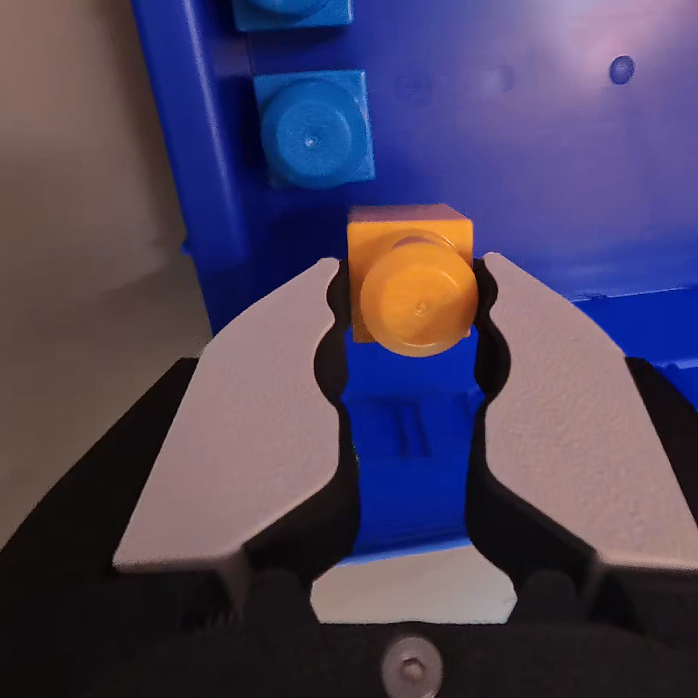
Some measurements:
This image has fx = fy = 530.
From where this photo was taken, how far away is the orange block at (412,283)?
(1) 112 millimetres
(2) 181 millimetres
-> 1
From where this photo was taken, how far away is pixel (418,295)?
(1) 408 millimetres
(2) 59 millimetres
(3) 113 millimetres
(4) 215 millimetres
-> 3
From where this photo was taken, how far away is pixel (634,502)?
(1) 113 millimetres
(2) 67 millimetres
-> 2
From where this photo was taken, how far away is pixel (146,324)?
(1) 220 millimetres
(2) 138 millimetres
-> 1
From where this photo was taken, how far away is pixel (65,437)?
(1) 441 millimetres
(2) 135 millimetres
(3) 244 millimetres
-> 3
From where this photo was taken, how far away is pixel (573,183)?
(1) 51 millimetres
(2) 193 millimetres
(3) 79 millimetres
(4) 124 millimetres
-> 2
